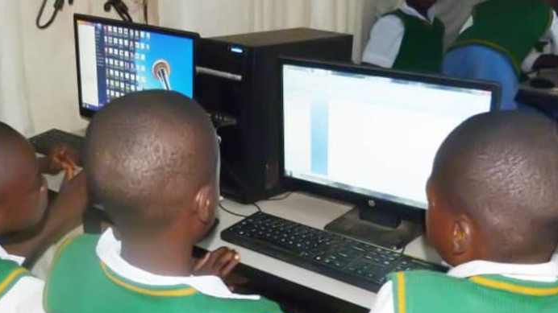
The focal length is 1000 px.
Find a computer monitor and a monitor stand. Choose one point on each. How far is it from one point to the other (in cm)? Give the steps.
Computer monitor: at (371, 132), depth ≈ 177.2 cm
Monitor stand: at (376, 228), depth ≈ 187.1 cm
Offset in the image plane ≈ 16.9 cm
Depth offset = 187.1 - 177.2 = 9.9 cm
Total distance = √(offset in the image plane² + depth offset²) = √(16.9² + 9.9²) = 19.6 cm
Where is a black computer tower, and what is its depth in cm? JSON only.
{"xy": [255, 100], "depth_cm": 197.8}
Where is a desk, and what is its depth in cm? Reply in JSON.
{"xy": [419, 247], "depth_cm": 179.4}
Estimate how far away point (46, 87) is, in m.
2.427
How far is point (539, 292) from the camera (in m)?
1.217
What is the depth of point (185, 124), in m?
1.332
